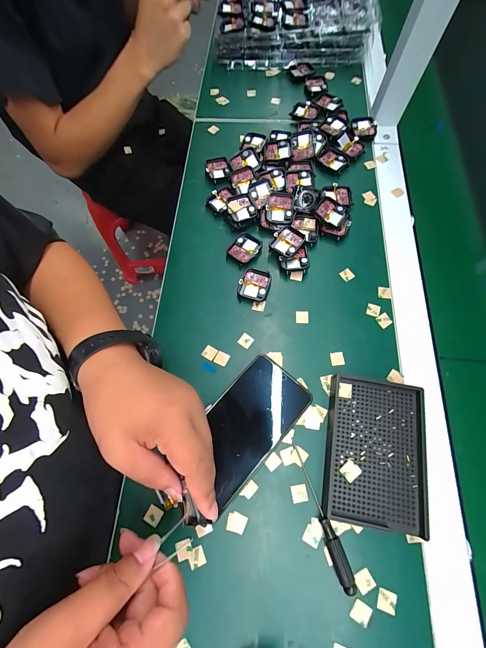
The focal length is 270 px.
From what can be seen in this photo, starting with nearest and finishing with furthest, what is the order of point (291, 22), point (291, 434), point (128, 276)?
point (291, 434) < point (291, 22) < point (128, 276)

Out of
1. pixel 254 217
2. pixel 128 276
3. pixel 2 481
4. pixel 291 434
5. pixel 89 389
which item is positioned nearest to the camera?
pixel 2 481

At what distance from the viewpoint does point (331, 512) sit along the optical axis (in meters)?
0.261

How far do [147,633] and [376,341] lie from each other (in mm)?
322

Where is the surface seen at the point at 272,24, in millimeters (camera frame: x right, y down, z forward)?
(51, -519, 476)

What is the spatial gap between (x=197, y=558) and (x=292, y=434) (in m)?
0.147

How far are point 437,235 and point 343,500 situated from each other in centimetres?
86.0

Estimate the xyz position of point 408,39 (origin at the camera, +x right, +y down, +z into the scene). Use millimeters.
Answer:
(214, -369, 356)

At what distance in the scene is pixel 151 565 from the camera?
20.3 cm

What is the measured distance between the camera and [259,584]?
0.835ft

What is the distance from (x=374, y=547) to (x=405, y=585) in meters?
0.036

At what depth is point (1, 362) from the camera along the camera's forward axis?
18.6 cm

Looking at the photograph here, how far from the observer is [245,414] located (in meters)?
0.296

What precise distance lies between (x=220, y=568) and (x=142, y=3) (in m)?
0.795

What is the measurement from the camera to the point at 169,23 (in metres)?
0.434

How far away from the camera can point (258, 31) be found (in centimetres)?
47.1

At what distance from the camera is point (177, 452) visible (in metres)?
0.194

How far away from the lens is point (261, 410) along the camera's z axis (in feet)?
0.966

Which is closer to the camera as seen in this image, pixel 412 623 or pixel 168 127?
pixel 412 623

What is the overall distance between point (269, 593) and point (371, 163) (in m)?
0.553

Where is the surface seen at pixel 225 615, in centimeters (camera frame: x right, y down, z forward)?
(-1.6, 26.5, 25.0)

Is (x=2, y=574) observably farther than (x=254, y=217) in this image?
No

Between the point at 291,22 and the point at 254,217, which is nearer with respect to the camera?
the point at 254,217
